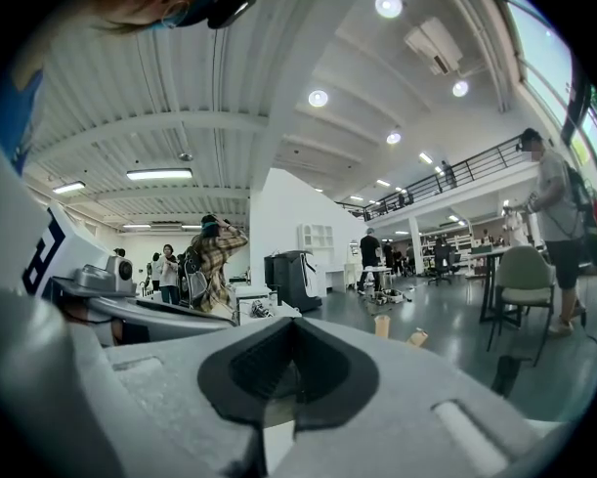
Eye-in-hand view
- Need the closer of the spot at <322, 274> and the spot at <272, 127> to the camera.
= spot at <272, 127>
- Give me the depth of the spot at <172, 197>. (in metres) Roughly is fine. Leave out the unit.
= 2.9
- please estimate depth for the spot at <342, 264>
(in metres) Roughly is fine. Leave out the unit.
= 4.1
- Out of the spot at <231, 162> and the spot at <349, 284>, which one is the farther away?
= spot at <349, 284>
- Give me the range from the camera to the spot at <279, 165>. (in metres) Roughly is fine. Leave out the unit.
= 7.0
